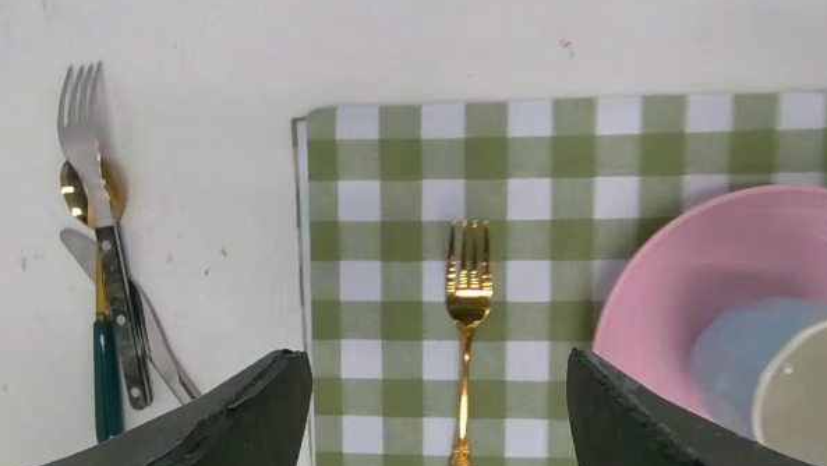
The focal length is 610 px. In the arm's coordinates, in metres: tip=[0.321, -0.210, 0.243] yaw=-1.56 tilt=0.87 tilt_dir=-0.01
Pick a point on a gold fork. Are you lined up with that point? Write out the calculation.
Gold fork: at (469, 268)
Spot straight below the gripper: (433, 316)
Gap right in the image ~ 0.021 m
Gap up in the image ~ 0.029 m
Image right, in the arm's axes = (cos(yaw), sin(yaw)) = (cos(-1.56), sin(-1.56)) = (0.011, -1.000)
Image up, in the arm's axes = (-sin(yaw), cos(yaw)) = (1.000, 0.011)
Move = gap right * image right + gap up * image up = 0.021 * (0.011, -1.000) + 0.029 * (1.000, 0.011) = (0.029, -0.021) m
Target = tip + move = (0.321, -0.210) + (0.029, -0.021) = (0.350, -0.231) m
Distance to move = sqrt(0.029**2 + (-0.021)**2) = 0.036 m
Lined up (within 0.02 m)? 0.036 >= 0.02, so no
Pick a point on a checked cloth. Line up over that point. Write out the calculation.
Checked cloth: at (579, 172)
Spot straight below the gripper: (433, 316)
Gap right in the image ~ 0.084 m
Gap up in the image ~ 0.085 m
Image right, in the arm's axes = (cos(yaw), sin(yaw)) = (cos(-1.56), sin(-1.56)) = (0.011, -1.000)
Image up, in the arm's axes = (-sin(yaw), cos(yaw)) = (1.000, 0.011)
Move = gap right * image right + gap up * image up = 0.084 * (0.011, -1.000) + 0.085 * (1.000, 0.011) = (0.086, -0.083) m
Target = tip + move = (0.321, -0.210) + (0.086, -0.083) = (0.407, -0.293) m
Distance to move = sqrt(0.086**2 + (-0.083)**2) = 0.120 m
Lined up already (within 0.02 m)? 0.120 >= 0.02, so no
